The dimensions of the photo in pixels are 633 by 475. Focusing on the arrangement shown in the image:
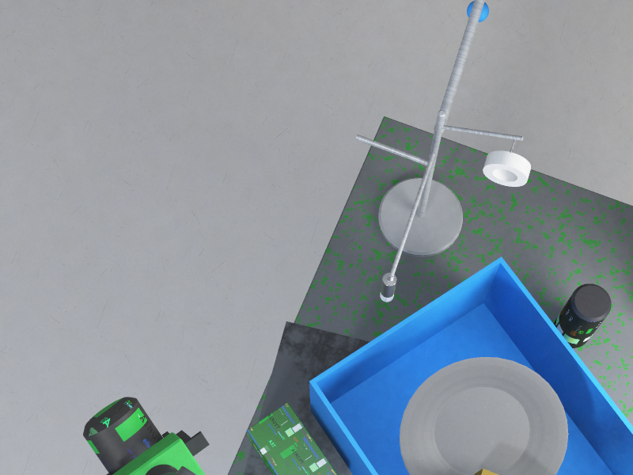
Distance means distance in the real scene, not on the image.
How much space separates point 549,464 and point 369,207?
1.573ft

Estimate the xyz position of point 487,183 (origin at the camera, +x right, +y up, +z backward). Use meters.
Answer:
(0.256, 0.081, -1.693)

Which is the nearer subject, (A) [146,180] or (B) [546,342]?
(B) [546,342]

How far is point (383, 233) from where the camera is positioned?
5.426 feet

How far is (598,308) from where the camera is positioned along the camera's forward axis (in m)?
1.48

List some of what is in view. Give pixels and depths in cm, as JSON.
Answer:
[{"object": "can", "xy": [583, 313], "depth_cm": 147.7}]

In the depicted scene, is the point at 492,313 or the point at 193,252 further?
the point at 193,252

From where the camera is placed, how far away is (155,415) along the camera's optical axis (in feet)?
7.52

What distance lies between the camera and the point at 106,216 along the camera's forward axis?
8.049 feet

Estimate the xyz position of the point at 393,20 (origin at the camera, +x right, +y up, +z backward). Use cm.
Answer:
(18.0, 50.7, -263.0)

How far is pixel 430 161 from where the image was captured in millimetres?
1452

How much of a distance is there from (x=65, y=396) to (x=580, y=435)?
116.1 centimetres

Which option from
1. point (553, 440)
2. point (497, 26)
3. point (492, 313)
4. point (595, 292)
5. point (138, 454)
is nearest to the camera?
point (138, 454)

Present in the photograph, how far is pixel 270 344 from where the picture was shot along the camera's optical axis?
7.695 feet

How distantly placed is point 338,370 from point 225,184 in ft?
3.67

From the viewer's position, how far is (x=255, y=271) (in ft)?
7.89

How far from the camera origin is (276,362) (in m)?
1.59

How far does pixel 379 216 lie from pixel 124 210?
0.95 m
